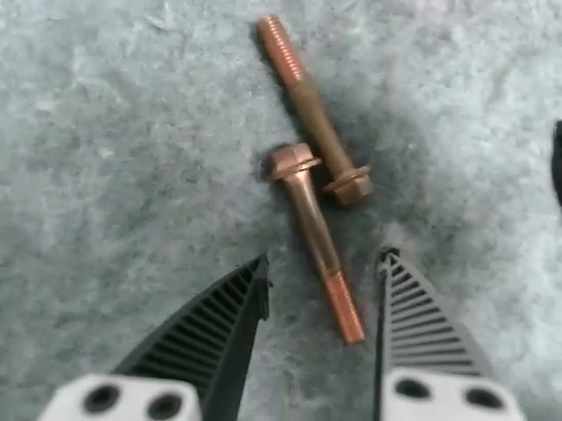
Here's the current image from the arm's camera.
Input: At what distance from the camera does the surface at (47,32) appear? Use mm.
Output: about 147 millimeters
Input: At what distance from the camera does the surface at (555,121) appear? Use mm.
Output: about 166 millimeters
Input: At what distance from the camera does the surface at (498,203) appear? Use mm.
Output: about 160 millimeters
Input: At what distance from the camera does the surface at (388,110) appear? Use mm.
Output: about 158 millimeters
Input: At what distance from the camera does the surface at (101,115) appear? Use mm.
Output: about 146 millimeters
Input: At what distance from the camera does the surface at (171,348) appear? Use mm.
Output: about 91 millimeters
